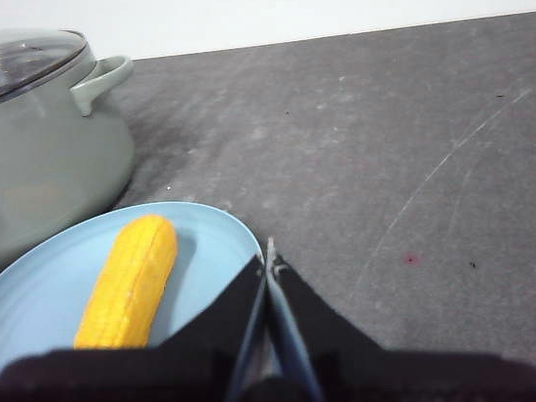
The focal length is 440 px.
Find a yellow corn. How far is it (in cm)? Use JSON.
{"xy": [129, 288], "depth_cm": 26.1}
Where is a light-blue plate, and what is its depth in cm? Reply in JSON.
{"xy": [27, 312], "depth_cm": 30.9}
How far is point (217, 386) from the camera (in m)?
0.06
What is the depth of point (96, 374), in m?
0.05
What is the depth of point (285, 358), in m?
0.10
